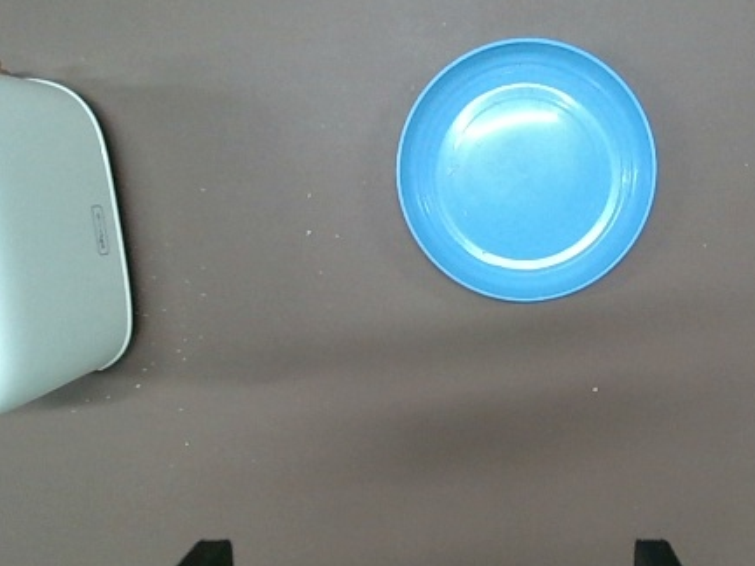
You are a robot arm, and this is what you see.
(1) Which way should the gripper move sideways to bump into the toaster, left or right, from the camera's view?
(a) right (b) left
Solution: (b)
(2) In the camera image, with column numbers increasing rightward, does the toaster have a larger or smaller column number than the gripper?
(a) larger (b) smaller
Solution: (b)
